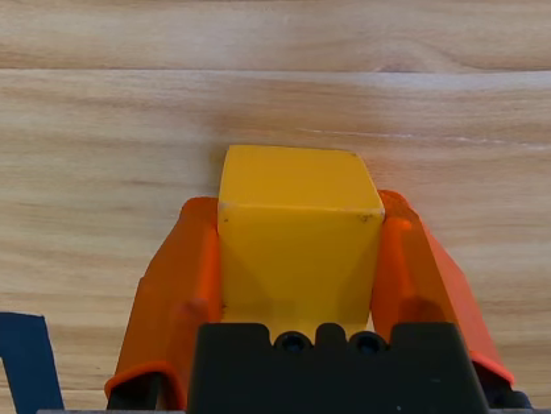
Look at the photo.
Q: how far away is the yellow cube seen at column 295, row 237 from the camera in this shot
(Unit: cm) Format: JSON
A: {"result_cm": 13}
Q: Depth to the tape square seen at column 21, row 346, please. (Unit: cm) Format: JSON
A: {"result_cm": 19}
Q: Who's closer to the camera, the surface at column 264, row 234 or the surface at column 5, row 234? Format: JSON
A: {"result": "surface at column 264, row 234"}
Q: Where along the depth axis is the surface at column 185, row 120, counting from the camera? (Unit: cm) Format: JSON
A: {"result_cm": 15}
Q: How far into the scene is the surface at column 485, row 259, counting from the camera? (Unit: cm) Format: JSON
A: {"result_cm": 17}
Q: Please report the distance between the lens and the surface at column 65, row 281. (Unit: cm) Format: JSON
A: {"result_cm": 18}
